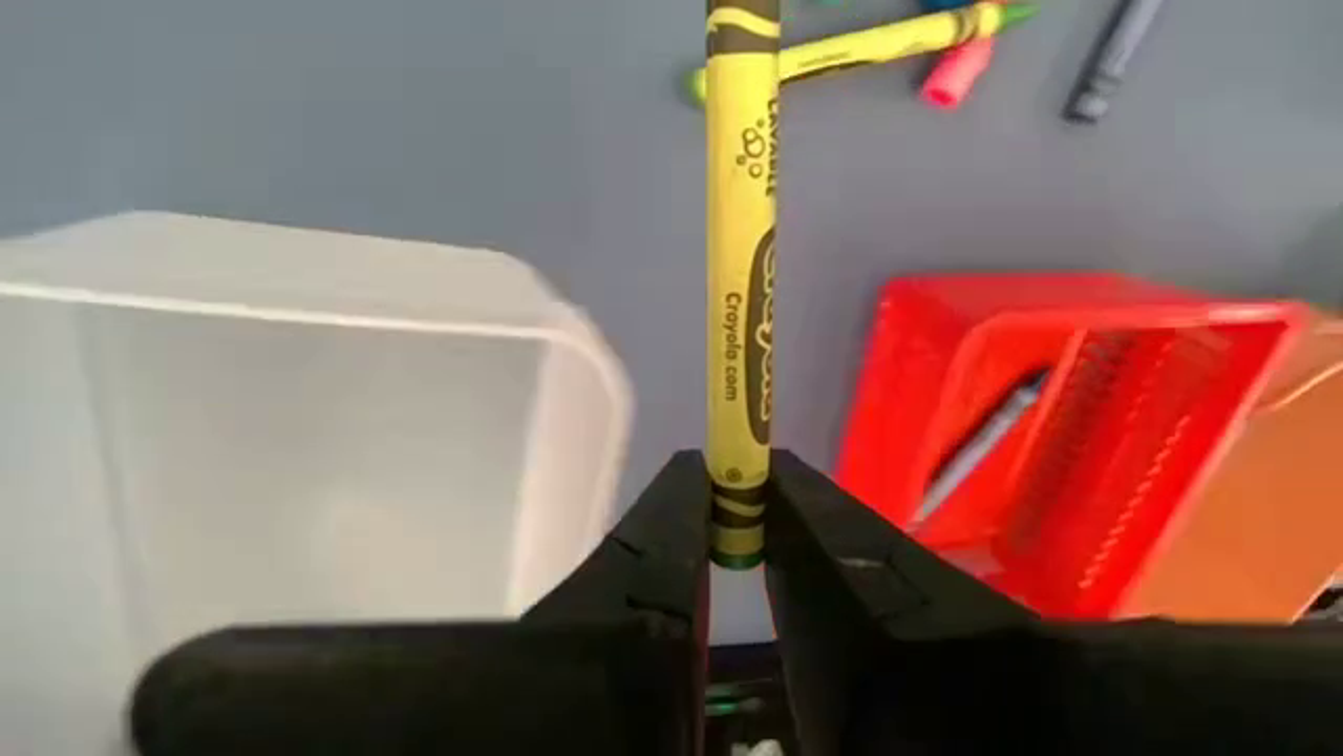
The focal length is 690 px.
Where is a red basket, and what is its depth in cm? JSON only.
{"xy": [1159, 355], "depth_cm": 22.7}
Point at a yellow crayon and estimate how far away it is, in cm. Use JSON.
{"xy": [729, 349], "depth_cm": 8.7}
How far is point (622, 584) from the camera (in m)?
0.07
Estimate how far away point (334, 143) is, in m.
0.16
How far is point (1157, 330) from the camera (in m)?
0.23
